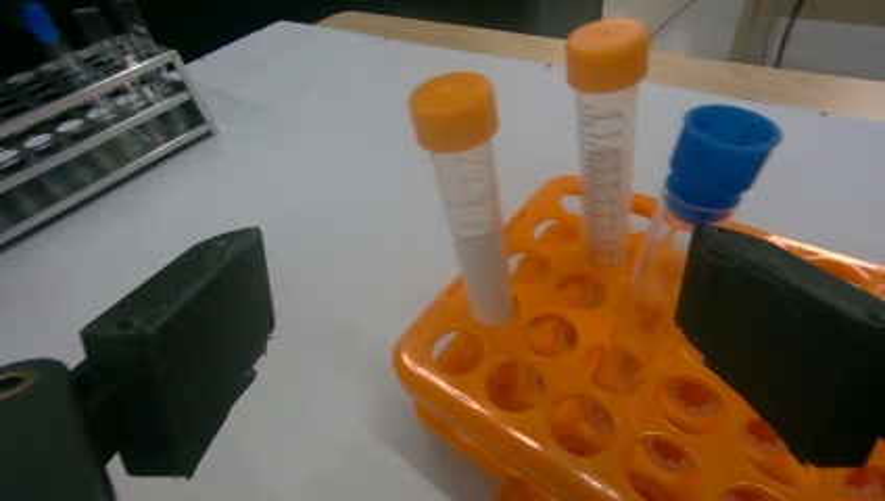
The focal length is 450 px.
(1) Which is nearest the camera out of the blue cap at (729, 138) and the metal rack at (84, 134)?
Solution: the blue cap
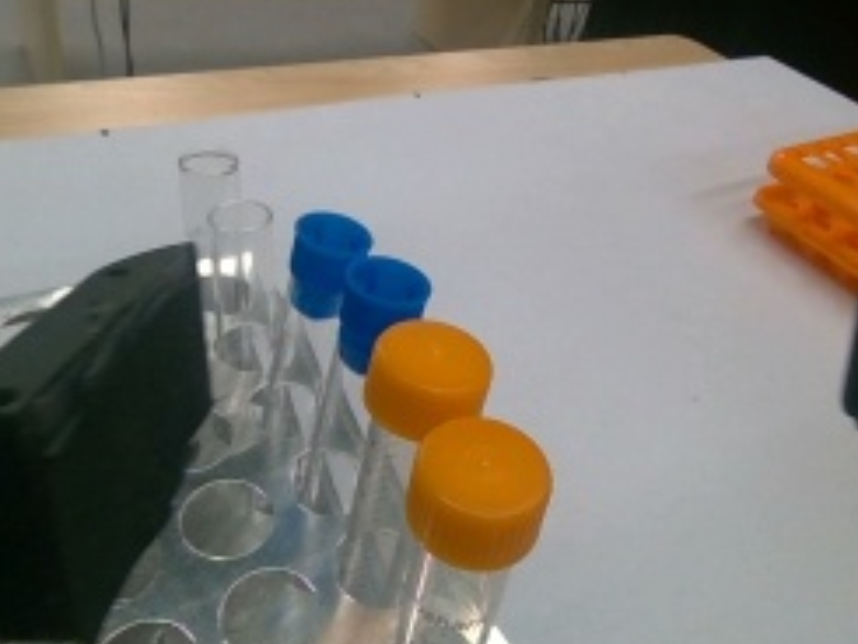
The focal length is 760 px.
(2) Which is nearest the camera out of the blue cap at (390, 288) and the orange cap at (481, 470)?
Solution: the orange cap
